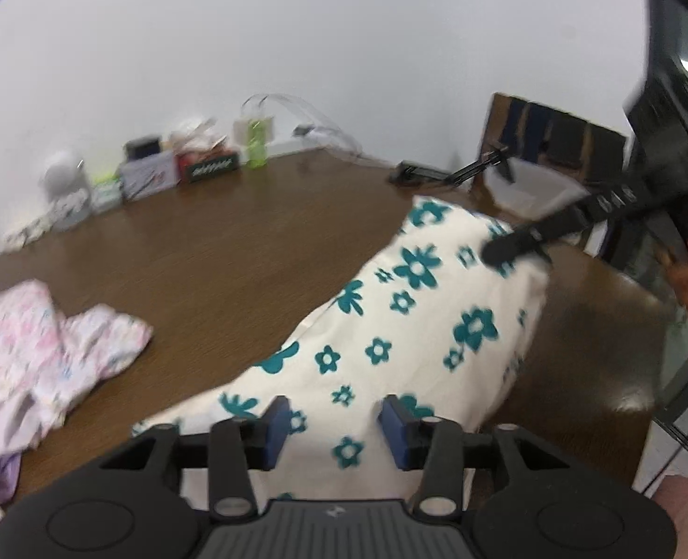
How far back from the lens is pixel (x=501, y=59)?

0.932 m

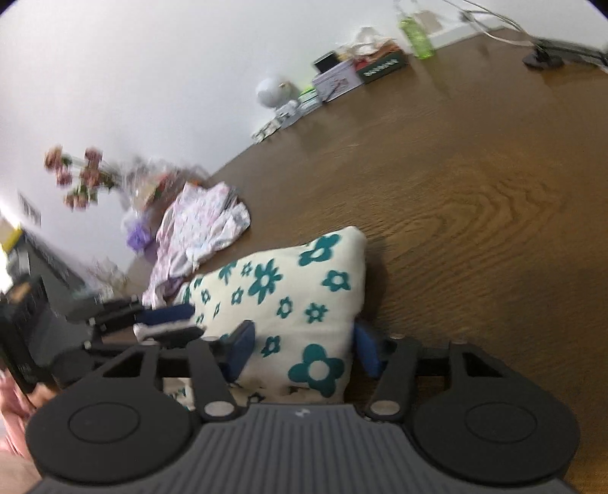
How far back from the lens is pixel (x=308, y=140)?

0.466 m

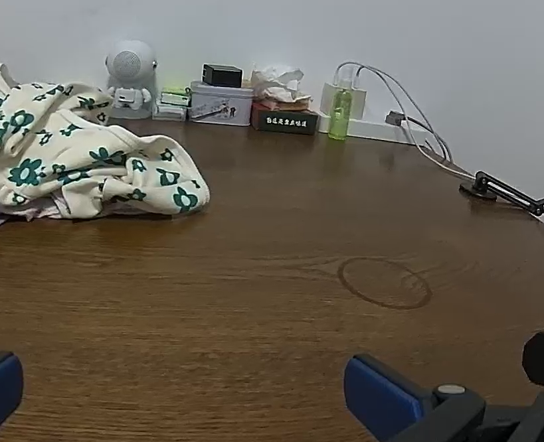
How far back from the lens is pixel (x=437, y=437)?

0.078 m

